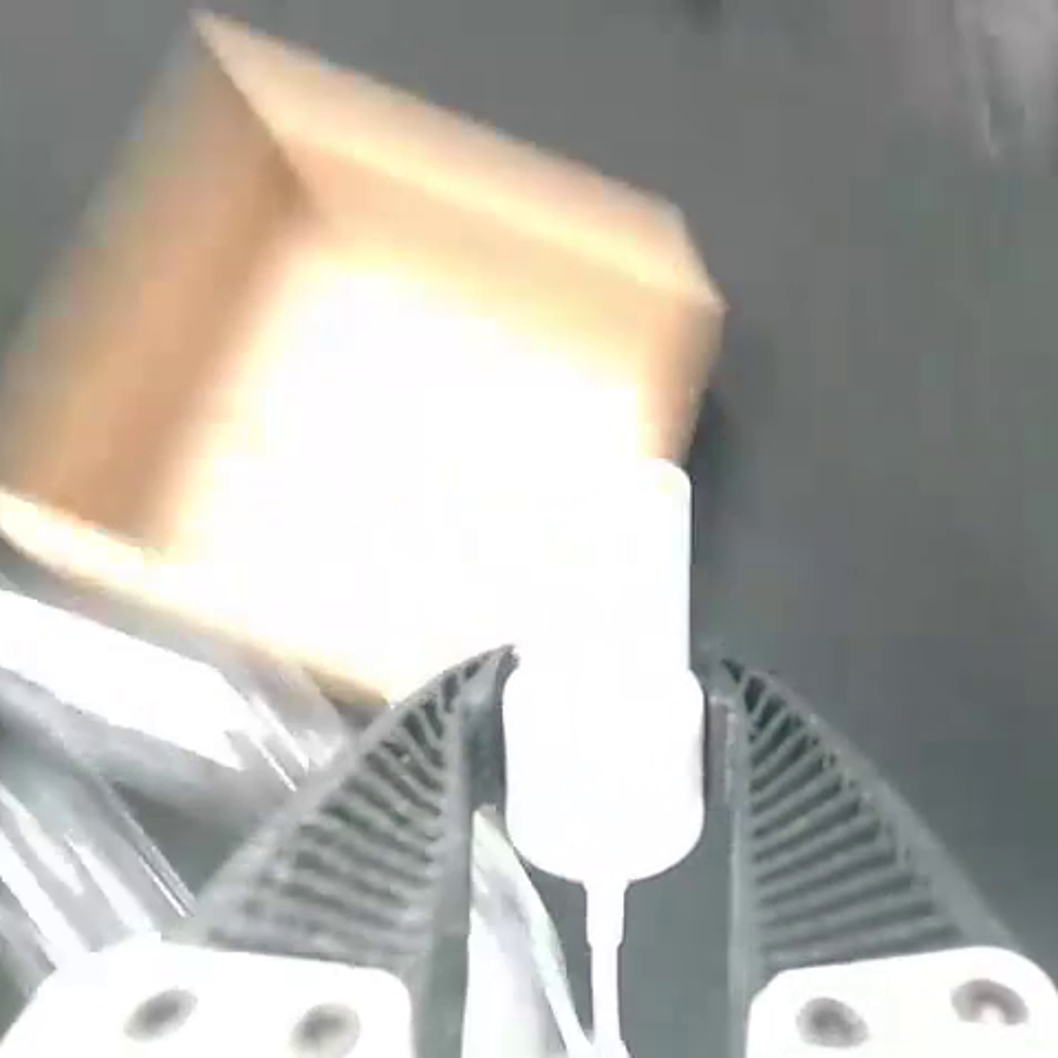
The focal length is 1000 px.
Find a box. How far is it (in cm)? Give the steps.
Position in the image: (362, 441)
Endpoints: (65, 262), (568, 470)
Span in the image = √((568 − 65)² + (470 − 262)²) = 544 px
True span ≈ 18.4 cm
Depth = focal length × true span / span in the image = 1000 × 18.4 / 544 = 33.8 cm
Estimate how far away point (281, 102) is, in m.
0.314
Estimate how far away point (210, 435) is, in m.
0.321
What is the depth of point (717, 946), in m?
0.288
